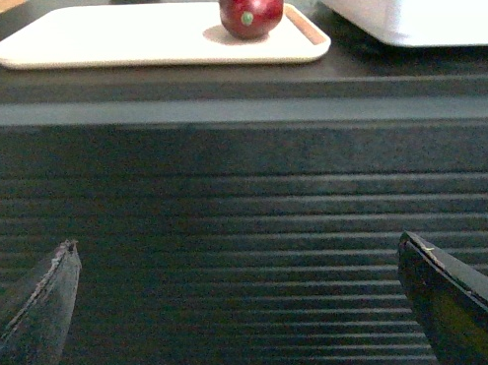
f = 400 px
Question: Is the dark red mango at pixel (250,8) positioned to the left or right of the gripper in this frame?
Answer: right

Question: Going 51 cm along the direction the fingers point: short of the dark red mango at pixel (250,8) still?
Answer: no

